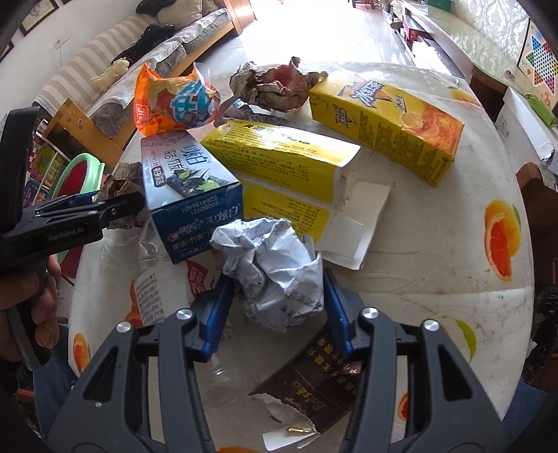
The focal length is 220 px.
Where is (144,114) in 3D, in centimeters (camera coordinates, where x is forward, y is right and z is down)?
(17.2, -13.8, -10.8)

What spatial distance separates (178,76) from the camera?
1.184 metres

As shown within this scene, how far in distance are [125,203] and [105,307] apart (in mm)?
133

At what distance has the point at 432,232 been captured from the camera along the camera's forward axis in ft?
0.413

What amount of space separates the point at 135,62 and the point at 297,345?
1893mm

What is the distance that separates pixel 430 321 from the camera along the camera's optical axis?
0.062 metres

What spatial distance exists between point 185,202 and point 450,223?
175mm

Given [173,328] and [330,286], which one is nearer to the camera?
[173,328]

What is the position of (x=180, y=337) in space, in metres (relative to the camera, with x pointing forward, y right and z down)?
(0.061, -0.034, 0.042)

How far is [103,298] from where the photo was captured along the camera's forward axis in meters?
0.171

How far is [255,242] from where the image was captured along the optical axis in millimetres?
94

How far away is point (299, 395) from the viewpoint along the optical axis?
8.2 cm

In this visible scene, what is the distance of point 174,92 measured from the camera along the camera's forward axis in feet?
0.454

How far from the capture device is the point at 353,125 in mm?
159

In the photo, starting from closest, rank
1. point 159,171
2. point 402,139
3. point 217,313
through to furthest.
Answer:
point 217,313, point 159,171, point 402,139

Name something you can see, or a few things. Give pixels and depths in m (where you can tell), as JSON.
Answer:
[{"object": "clear bottle", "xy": [223, 379]}, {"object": "crumpled white paper ball", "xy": [275, 264], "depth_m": 0.091}, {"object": "brown packet", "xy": [314, 390], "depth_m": 0.082}]

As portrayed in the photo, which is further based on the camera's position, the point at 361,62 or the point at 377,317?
the point at 361,62

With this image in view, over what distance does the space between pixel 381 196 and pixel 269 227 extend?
91 mm
